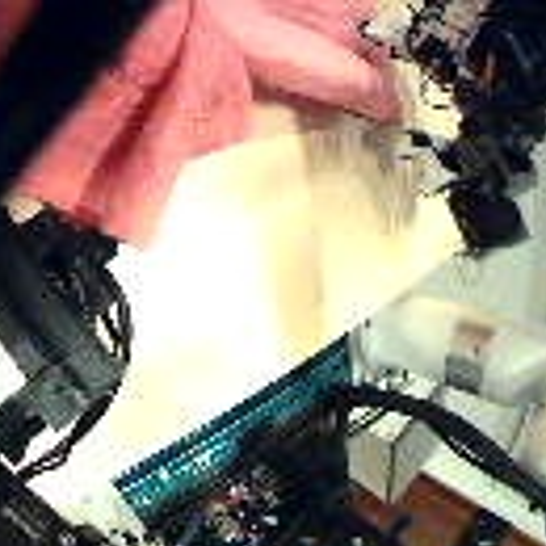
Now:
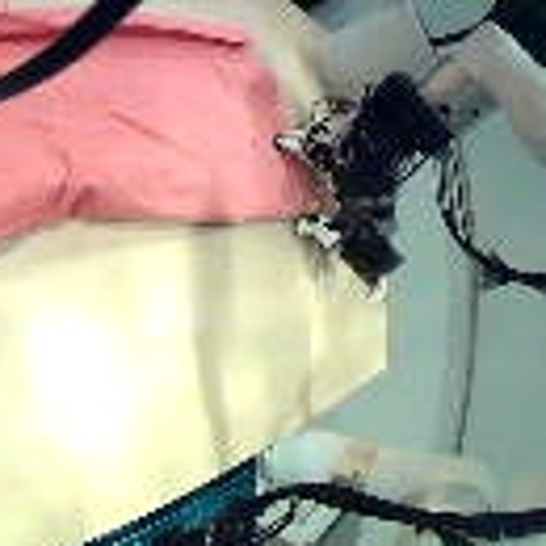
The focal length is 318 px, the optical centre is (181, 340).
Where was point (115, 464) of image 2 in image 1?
[189, 346]
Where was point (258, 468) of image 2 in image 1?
[352, 349]
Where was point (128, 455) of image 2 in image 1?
[204, 334]
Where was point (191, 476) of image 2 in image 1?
[283, 358]
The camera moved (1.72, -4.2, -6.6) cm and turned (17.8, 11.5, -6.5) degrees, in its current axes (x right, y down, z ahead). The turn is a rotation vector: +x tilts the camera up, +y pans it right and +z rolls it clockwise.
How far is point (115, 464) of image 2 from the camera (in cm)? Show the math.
Same point in image 1: (189, 346)
Lens distortion: too large to triangulate
Estimated depth ≈ 27.3 cm
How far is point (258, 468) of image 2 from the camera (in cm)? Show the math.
Same point in image 1: (352, 349)
Lens distortion: too large to triangulate
Estimated depth ≈ 46.0 cm
